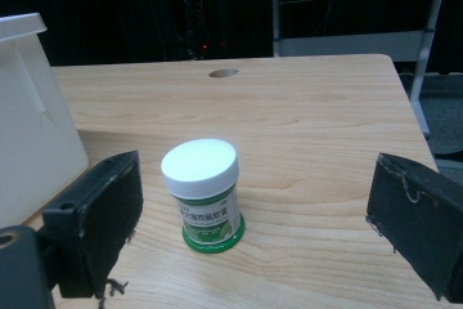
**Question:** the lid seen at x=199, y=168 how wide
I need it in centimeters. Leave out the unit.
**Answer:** 3.8

